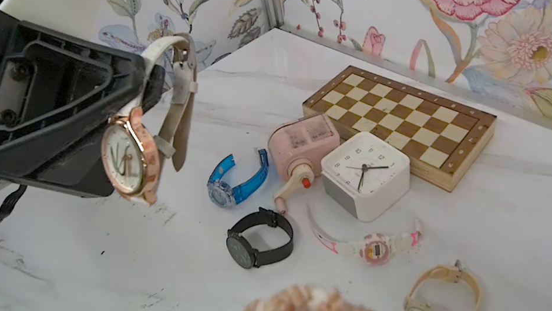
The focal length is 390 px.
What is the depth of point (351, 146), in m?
0.51
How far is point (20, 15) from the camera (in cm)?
19.6
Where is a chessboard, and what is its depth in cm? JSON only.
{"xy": [440, 130], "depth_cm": 51.3}
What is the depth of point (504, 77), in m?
0.59
